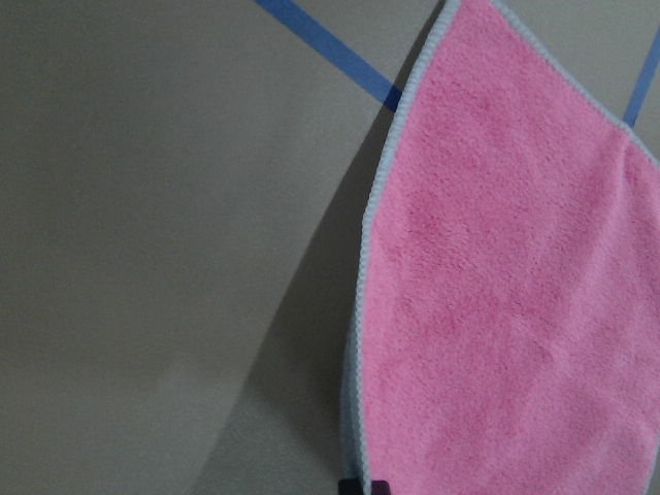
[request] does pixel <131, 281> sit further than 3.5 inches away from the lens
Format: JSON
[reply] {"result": true}
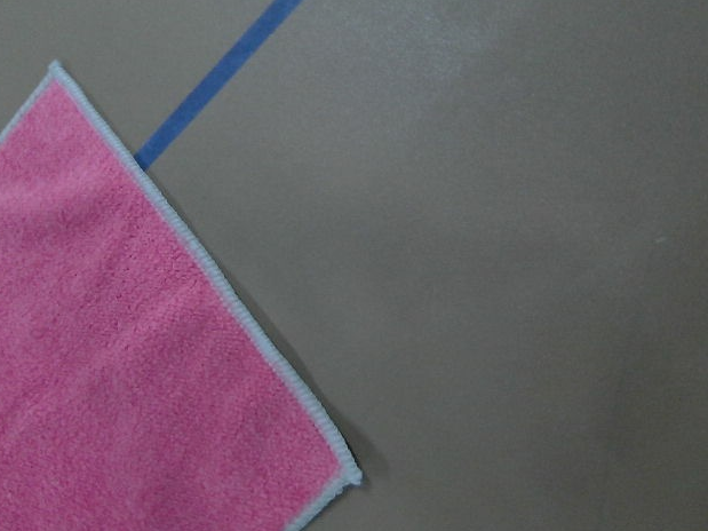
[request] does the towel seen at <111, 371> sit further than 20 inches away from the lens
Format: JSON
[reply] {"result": false}
